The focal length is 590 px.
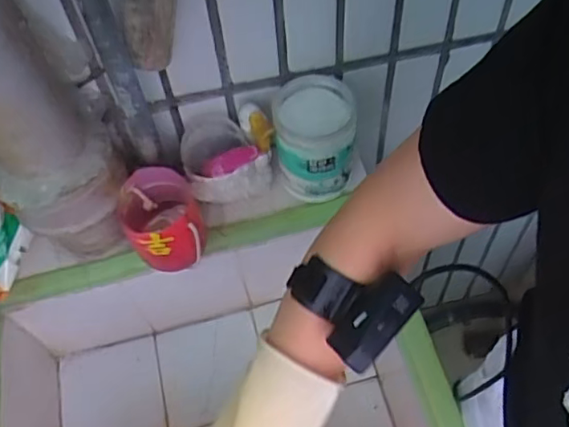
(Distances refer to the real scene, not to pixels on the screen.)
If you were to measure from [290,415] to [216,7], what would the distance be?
45.7 cm

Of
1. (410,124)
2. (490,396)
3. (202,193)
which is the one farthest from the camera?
(410,124)

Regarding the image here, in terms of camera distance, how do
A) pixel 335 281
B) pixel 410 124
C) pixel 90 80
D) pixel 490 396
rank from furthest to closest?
1. pixel 410 124
2. pixel 90 80
3. pixel 490 396
4. pixel 335 281

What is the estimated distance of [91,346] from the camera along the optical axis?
3.056 ft

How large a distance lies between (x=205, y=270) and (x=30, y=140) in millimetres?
352

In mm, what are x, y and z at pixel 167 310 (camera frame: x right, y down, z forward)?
(-182, 150, 919)

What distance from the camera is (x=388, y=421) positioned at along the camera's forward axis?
0.797 meters

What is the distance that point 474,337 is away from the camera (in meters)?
1.511

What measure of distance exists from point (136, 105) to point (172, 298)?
0.343 meters

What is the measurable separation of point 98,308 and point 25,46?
42.6 cm

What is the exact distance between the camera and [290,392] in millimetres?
435

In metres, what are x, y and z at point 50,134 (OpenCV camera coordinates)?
(-0.239, -0.081, 0.606)

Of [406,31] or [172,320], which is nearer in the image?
[406,31]

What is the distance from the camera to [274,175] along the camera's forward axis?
31.84 inches

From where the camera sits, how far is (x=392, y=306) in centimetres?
40.7

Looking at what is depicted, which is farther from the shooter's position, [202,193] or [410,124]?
[410,124]

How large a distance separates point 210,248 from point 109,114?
21.6 centimetres

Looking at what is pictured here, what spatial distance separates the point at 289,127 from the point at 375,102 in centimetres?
20.4

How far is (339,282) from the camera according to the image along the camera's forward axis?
437mm

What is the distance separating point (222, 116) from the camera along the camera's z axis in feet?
2.638

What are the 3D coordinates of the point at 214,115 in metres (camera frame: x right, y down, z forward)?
(-0.094, -0.131, 0.797)

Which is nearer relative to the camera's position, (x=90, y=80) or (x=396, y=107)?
(x=90, y=80)

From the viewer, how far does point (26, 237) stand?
2.519ft
